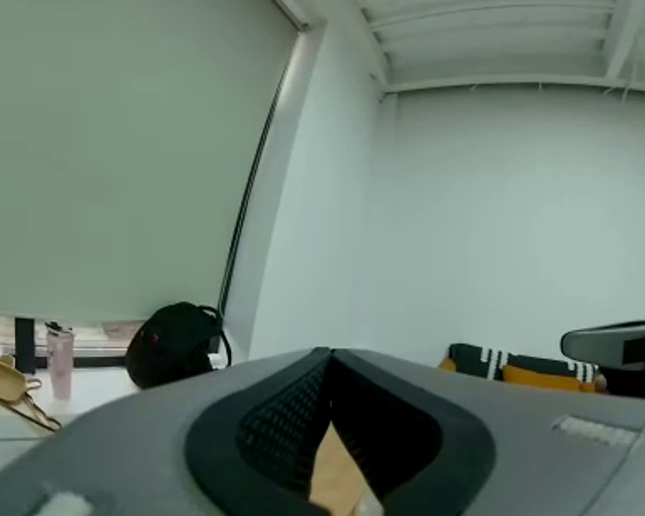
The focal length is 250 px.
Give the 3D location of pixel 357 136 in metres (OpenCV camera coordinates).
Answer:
(0.264, -0.902, 1.746)

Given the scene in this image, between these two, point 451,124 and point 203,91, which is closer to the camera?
point 203,91

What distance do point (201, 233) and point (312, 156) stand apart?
729mm

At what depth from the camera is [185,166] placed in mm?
993

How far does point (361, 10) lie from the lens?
134.4 centimetres

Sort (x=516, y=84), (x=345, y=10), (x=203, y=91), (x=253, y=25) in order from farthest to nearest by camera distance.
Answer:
(x=516, y=84) → (x=345, y=10) → (x=253, y=25) → (x=203, y=91)

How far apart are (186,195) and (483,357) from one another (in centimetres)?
196.1

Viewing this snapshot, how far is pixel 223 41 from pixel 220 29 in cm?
6.3

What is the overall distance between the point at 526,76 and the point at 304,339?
2509mm

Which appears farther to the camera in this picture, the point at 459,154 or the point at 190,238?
the point at 459,154

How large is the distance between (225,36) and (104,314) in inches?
54.58

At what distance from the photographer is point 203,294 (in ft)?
4.00

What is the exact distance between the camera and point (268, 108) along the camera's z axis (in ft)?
4.25

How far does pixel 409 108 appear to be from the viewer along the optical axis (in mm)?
1964

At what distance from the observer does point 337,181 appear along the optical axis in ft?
5.26

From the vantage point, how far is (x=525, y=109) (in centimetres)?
145.5

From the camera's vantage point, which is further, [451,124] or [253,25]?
[451,124]

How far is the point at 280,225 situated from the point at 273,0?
1396mm

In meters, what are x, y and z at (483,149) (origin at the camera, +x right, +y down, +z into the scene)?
(1.229, -0.798, 1.629)

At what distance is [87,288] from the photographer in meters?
0.76

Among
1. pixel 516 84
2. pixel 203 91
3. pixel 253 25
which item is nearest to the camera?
pixel 203 91

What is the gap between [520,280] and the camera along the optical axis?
1.46m

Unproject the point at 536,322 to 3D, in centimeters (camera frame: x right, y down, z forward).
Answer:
(139.8, 45.7, 137.2)
